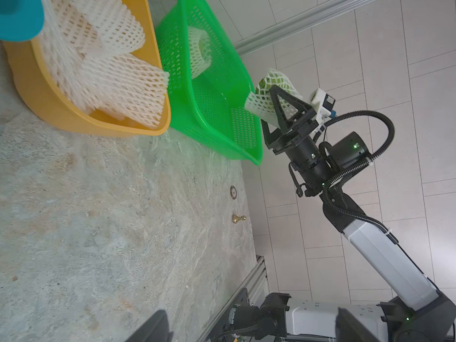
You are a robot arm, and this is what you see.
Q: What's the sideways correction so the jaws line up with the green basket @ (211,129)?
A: 7.7 centimetres to the left
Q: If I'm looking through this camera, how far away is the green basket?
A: 37.7 centimetres
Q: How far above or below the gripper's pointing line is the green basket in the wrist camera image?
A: 1.7 centimetres up
